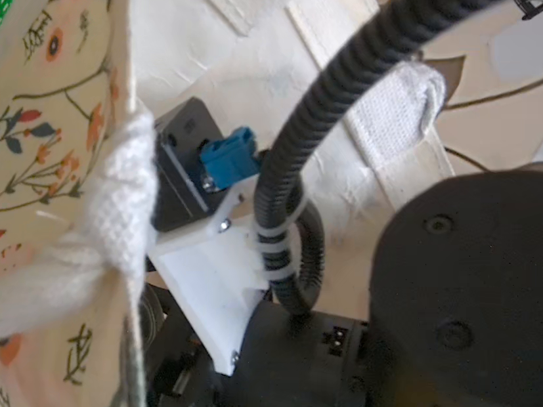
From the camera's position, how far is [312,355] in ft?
0.576

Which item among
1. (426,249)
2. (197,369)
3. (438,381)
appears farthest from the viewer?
(197,369)

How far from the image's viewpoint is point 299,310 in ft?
0.605

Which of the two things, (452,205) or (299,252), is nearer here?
(452,205)

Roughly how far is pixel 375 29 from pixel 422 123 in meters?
0.174

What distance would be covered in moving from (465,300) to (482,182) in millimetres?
32

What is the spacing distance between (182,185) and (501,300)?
8.8cm

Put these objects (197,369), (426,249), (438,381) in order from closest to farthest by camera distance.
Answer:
(438,381), (426,249), (197,369)

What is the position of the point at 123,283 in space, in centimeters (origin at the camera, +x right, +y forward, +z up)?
(-2.8, 7.9, -1.4)

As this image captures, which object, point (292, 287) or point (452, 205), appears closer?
point (452, 205)

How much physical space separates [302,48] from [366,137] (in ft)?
0.182

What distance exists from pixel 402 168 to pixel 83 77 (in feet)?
0.600

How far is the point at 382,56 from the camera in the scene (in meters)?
0.093

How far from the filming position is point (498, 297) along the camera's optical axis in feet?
0.354

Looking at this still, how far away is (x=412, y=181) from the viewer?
0.858 feet

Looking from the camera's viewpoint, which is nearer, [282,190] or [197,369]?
[282,190]

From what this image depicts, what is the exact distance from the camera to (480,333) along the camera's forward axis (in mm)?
102

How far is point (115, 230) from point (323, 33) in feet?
0.529

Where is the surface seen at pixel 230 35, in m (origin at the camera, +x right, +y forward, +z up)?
(-0.016, 0.163, 0.054)

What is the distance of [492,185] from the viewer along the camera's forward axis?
126mm

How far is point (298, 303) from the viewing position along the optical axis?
180mm

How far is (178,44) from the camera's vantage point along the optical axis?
156mm

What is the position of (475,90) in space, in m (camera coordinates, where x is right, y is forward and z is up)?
(0.204, 0.572, 0.108)
